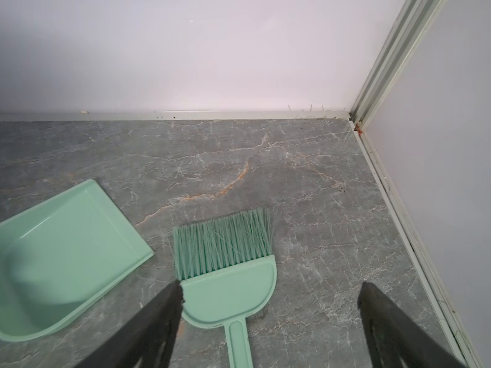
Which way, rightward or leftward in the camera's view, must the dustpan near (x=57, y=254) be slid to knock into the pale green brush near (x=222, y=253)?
Rightward.
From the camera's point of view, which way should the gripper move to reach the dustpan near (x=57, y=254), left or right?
Left.
